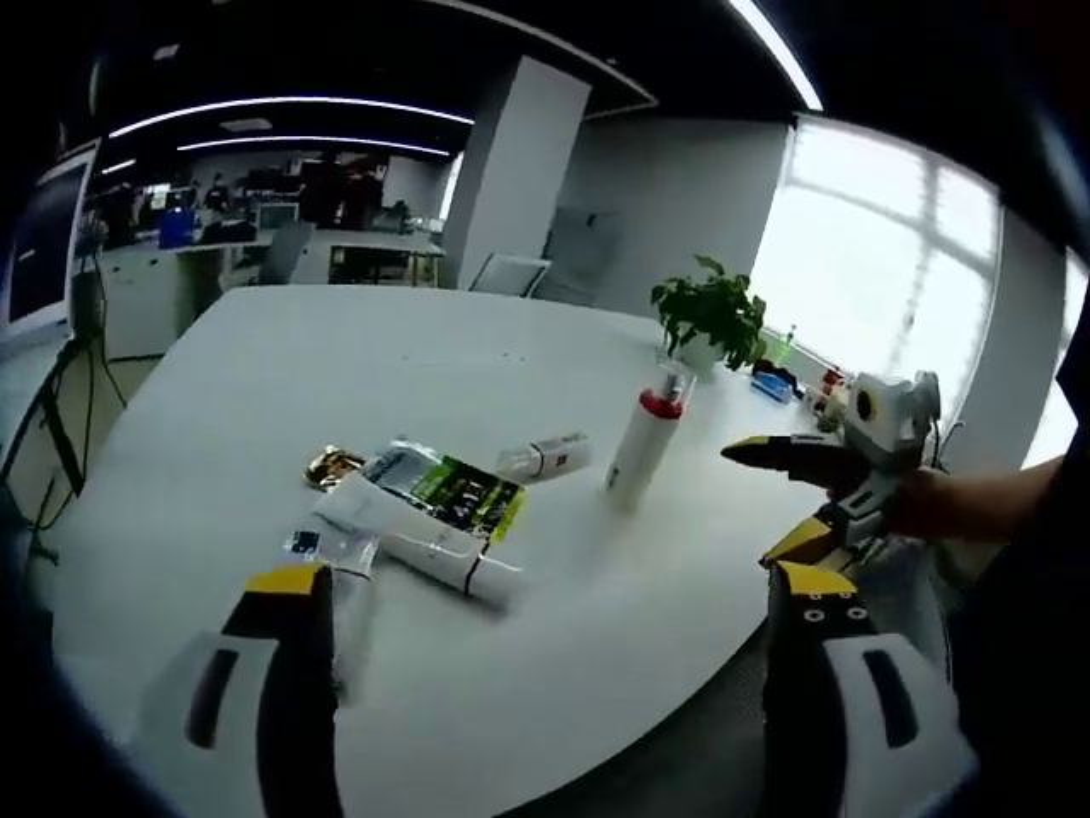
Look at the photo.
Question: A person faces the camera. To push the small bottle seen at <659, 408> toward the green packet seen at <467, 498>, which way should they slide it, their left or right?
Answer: Right.

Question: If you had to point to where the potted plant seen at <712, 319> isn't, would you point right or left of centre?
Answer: Left.

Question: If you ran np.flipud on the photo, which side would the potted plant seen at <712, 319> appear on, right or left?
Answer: Right.

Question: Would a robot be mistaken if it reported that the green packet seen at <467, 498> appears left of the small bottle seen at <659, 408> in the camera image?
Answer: No.

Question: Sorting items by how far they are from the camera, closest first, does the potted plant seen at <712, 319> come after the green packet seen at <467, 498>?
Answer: Yes.

